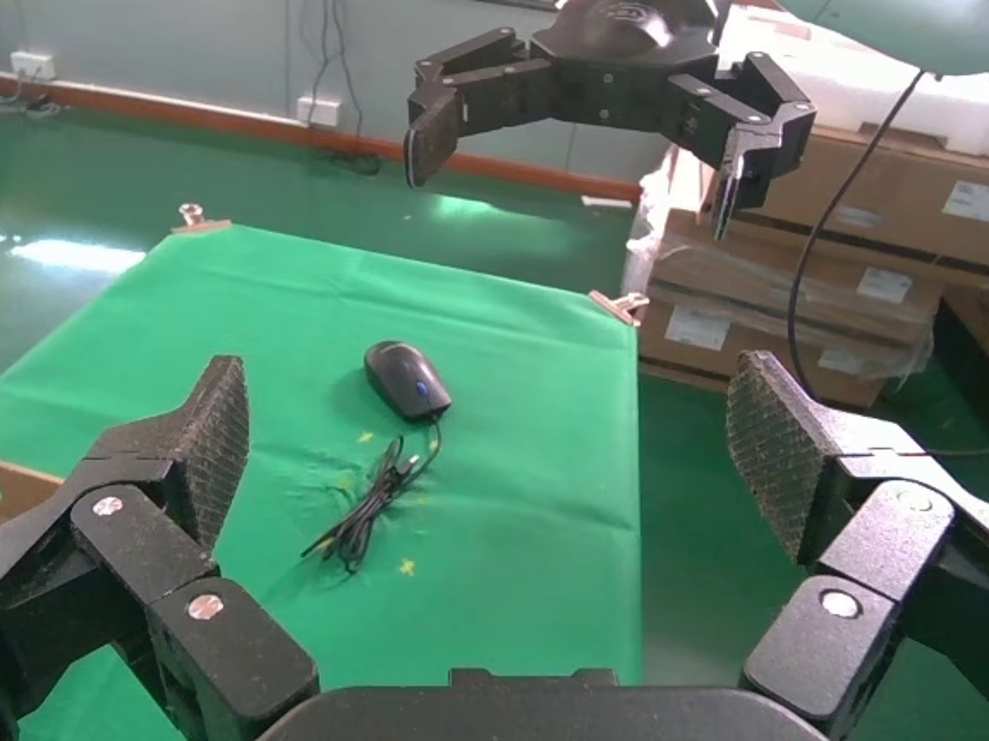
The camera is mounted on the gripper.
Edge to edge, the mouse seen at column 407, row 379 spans 60 mm.
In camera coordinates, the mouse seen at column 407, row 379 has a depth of 701 mm.
